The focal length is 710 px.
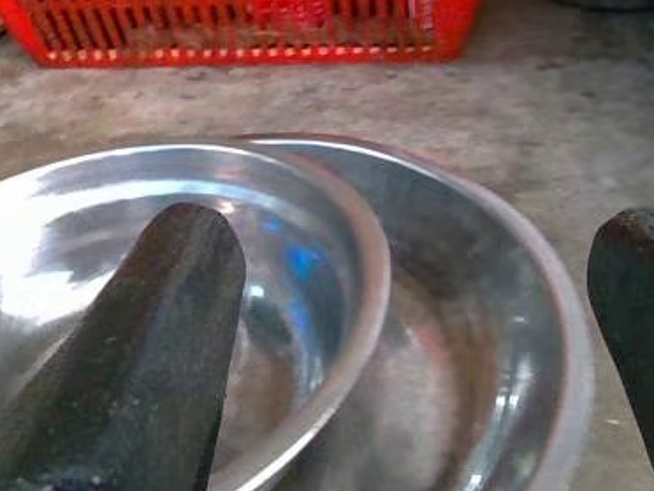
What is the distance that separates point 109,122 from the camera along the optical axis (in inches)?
13.78

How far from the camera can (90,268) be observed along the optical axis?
0.215 metres

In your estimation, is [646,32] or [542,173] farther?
[646,32]

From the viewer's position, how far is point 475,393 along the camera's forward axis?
17.8cm

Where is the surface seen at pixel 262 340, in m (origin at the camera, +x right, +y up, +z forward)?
(-0.018, -0.026, 0.205)

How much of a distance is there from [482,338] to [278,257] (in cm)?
6.2

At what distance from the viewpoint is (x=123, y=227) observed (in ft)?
0.713

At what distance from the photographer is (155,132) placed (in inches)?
13.25

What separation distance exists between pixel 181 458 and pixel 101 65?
0.371 m

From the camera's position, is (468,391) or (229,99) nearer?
(468,391)

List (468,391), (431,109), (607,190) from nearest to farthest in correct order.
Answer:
(468,391) → (607,190) → (431,109)

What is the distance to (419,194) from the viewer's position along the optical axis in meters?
0.226

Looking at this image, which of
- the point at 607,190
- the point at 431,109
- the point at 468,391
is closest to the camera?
the point at 468,391

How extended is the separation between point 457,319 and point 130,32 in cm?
27.1

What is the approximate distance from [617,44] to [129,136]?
0.852 feet

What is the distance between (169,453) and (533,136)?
266 millimetres

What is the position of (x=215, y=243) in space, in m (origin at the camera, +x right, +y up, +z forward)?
(-0.014, 0.000, 0.094)

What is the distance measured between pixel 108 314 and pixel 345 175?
0.168 m

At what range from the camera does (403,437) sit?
0.586 ft

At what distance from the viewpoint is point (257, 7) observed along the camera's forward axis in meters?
0.363

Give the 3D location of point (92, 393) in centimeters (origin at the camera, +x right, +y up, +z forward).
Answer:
(-2.0, -1.3, 6.4)

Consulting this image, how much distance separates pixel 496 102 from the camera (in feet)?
1.090
